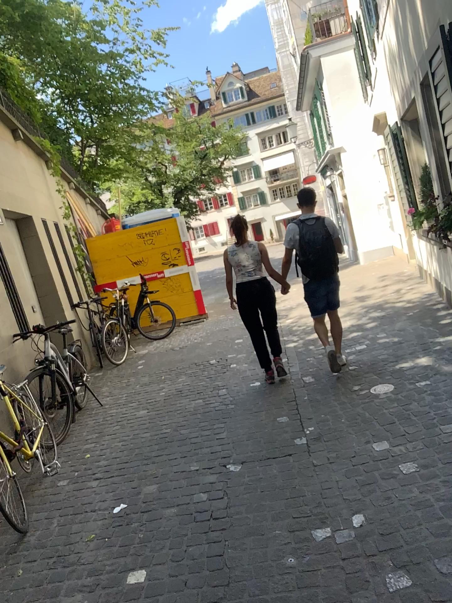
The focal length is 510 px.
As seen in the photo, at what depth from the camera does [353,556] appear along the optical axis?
223 centimetres

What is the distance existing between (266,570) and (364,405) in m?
1.88

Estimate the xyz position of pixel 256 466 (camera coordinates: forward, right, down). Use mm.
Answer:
(3291, 194, 1085)

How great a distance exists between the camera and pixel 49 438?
452cm

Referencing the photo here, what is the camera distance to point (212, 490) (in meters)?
3.08

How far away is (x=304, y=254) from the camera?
4.55m

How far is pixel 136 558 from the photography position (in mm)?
2521

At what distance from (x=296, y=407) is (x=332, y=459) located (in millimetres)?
1058

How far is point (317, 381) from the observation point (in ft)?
15.4

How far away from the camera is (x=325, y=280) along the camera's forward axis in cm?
469

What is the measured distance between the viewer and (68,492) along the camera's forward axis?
3.48 m

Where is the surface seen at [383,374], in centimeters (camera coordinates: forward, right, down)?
(437, 136, 65)

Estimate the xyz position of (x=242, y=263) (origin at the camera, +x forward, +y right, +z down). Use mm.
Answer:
(4836, 150, -344)

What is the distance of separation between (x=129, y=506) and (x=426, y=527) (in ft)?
5.61

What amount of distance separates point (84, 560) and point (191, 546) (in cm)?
56

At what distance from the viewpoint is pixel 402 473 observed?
9.05 ft
